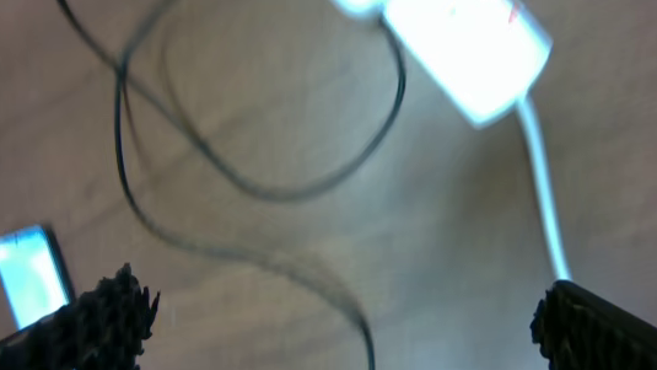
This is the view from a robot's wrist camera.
Input: How far is it, along the gripper's heading, from the fingertips to the phone at pixel (26,251)?
Output: I'd say 9.2 inches.
Input: Lateral offset, tool tip to the phone at pixel (26,251)?
Output: 12.5 inches left, approximately.
